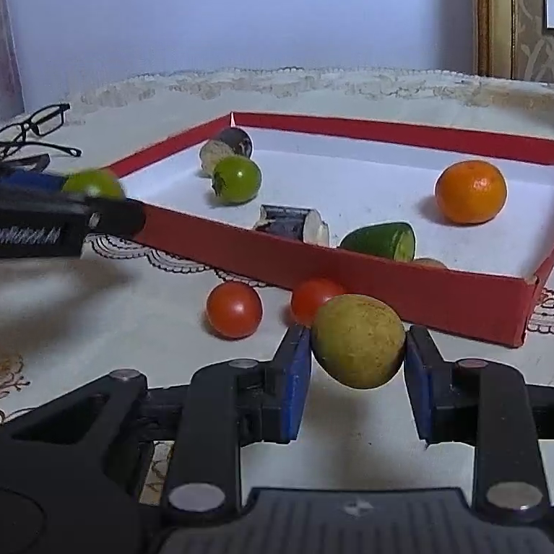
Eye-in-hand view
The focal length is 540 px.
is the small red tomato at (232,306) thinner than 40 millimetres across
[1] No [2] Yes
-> 2
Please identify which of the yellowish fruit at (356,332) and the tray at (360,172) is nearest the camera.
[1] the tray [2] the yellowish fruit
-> 2
